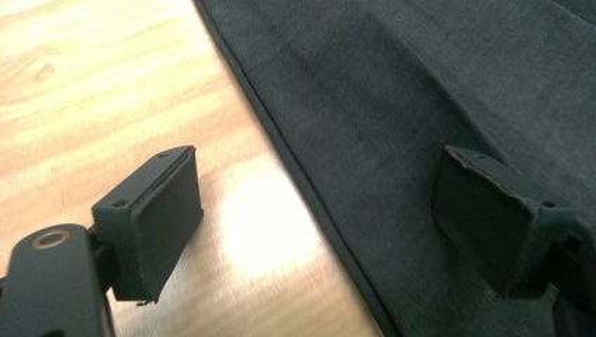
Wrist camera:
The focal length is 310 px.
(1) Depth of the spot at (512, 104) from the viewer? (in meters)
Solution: 0.112 m.
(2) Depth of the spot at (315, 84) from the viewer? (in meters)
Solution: 0.128 m.
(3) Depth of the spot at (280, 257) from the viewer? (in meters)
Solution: 0.097 m.
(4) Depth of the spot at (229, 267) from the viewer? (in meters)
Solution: 0.096 m.
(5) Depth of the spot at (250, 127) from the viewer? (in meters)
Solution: 0.115 m.
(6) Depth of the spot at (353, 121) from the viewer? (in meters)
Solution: 0.106 m.
